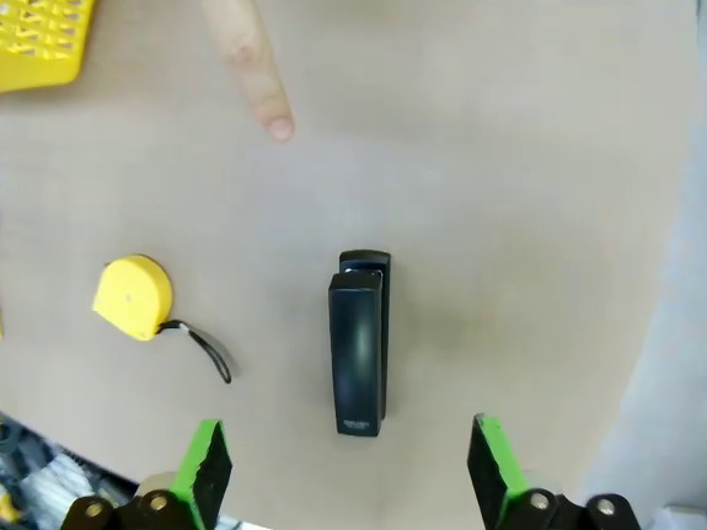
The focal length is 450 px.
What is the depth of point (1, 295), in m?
0.366
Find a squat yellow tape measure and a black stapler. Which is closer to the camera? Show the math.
Squat yellow tape measure: at (134, 299), depth ≈ 30.5 cm
Black stapler: at (359, 343), depth ≈ 24.9 cm
Comparison: 24.9 < 30.5
Closer: black stapler
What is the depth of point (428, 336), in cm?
29.5
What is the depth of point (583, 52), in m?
0.228
